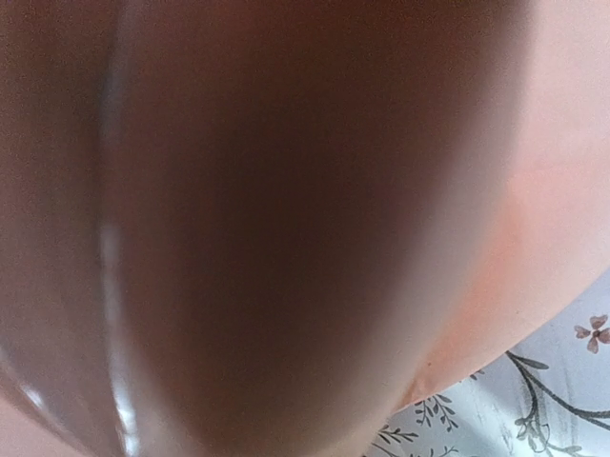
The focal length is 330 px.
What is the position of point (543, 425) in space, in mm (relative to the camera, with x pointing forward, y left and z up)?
(67, -71, -60)

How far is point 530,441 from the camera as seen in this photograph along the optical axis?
7.0 cm

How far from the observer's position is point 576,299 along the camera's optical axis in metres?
0.061

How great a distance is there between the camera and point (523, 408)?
7.3 cm

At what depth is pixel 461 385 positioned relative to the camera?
9.1 centimetres

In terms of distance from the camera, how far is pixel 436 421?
0.100 m

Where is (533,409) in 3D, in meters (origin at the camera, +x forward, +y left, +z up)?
(0.070, -0.068, -0.055)

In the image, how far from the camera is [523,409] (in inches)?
2.87

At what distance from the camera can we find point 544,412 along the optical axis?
67 millimetres

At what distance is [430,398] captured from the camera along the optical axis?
10.1cm

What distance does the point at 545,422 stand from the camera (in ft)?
0.218
